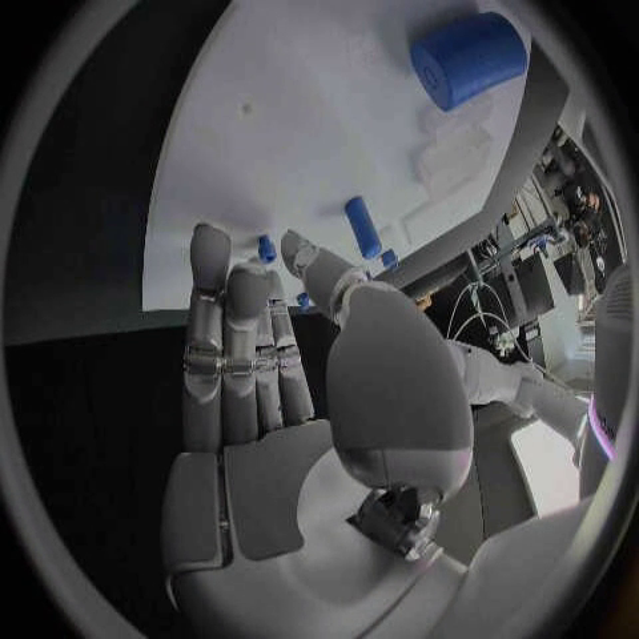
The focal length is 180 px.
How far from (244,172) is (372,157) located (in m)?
0.09

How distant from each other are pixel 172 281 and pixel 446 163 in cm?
27.3

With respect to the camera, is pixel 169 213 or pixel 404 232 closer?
pixel 169 213

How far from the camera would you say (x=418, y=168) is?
0.12 metres

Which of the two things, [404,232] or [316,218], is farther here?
[404,232]

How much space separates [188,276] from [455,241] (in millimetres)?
557

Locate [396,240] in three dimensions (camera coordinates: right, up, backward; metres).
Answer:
(0.123, 0.094, -0.241)

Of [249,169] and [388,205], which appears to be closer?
[249,169]

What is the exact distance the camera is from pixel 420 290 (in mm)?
1245

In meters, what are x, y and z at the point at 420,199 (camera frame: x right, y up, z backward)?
(0.121, 0.109, -0.165)

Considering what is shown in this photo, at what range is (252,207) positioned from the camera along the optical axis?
105 millimetres

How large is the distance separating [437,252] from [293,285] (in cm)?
40.3

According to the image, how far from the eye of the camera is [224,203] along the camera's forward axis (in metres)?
0.09

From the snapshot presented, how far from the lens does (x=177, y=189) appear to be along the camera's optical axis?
0.07m

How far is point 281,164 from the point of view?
3.41 inches

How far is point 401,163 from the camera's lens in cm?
11.3

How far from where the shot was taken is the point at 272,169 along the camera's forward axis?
8.7cm
